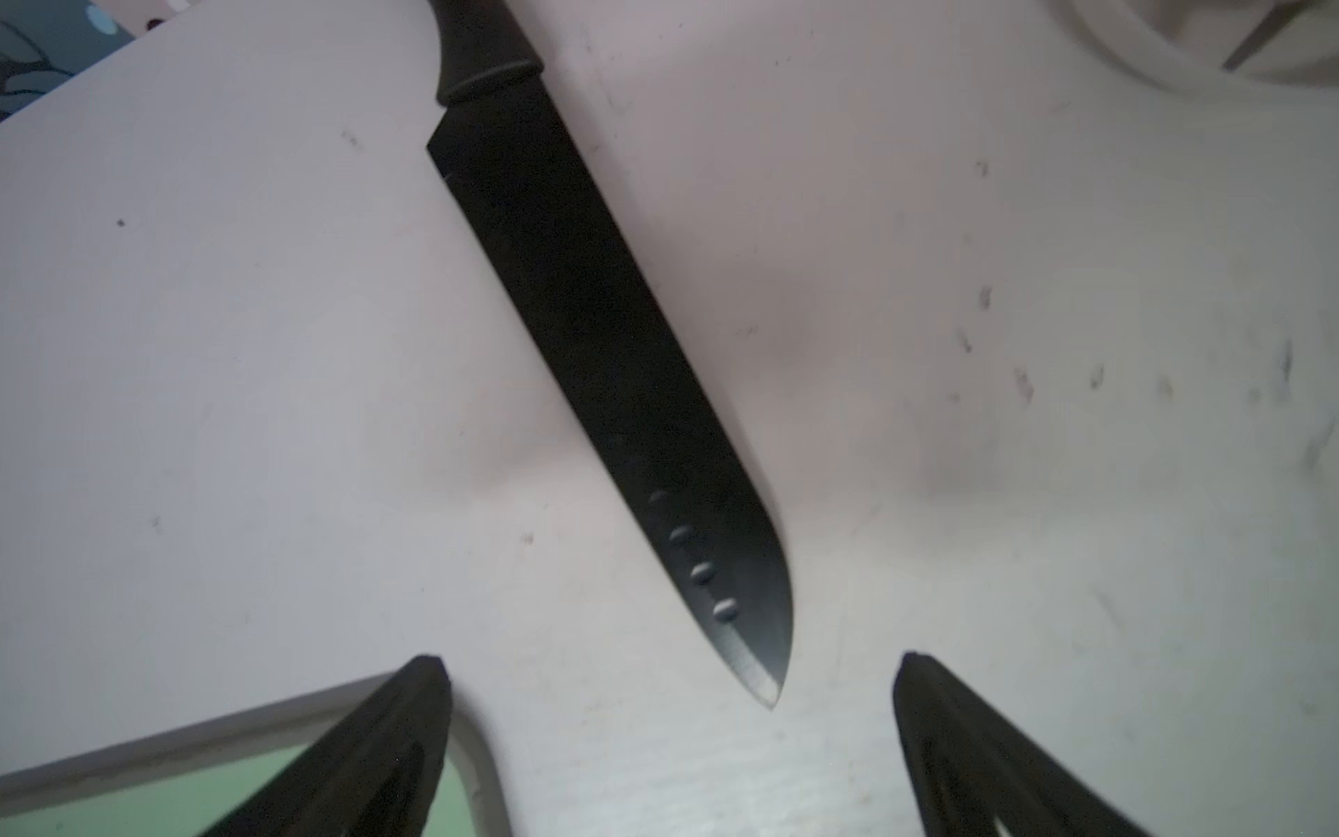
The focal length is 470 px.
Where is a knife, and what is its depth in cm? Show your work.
Position in the image: (615, 378)
Edges: (554, 377), (666, 320)
Size in the image = sqrt((666 - 554)**2 + (377 - 320)**2) = 126 px
Real size ~ 3.9 cm
Distance = focal length * real size / size in the image = 470 * 3.9 / 126 = 14.5 cm
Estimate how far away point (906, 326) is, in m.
0.14
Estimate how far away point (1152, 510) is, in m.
0.13
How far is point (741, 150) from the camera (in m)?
0.15
